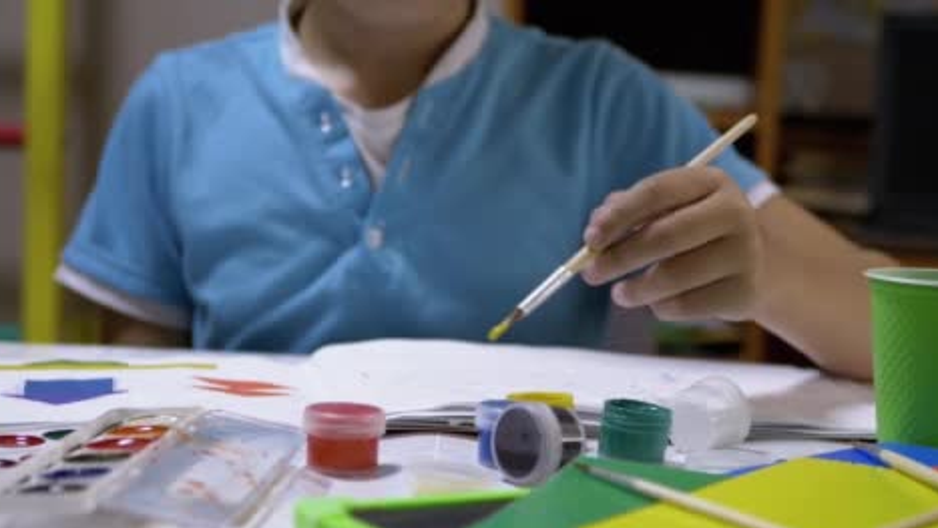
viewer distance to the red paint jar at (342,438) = 78.2 cm
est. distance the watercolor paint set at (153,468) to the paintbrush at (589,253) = 30.2 cm
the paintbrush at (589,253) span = 18.9 cm
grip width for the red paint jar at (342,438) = 3.3 cm
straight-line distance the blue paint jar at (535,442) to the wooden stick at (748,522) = 12.3 cm
